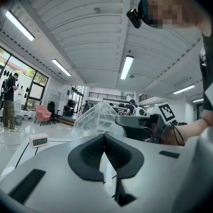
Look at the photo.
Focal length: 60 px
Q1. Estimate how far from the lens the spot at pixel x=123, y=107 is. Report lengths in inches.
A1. 134.1 inches

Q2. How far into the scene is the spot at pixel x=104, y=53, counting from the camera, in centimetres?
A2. 166.4 centimetres

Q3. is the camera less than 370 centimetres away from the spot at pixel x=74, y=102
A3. no

